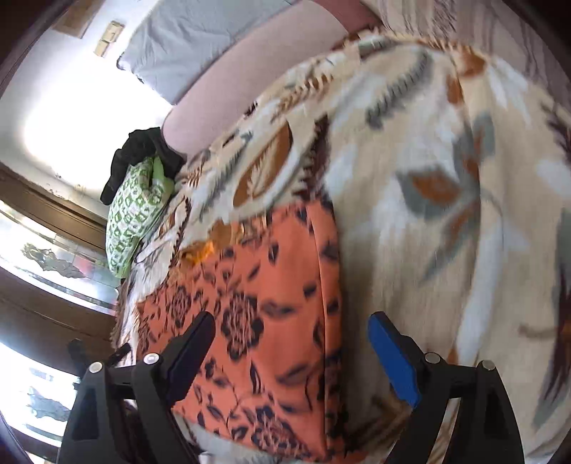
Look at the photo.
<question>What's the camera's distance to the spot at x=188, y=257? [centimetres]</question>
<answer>37.2 centimetres.</answer>
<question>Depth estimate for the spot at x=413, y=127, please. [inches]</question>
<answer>7.1 inches.</answer>
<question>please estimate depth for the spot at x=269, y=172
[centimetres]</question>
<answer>33.2 centimetres.</answer>
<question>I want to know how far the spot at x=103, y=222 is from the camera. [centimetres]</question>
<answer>106.5 centimetres.</answer>
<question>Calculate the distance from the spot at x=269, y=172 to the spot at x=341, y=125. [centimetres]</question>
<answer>13.4 centimetres.</answer>
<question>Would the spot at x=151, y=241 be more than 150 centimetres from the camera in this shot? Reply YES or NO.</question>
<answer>NO.</answer>
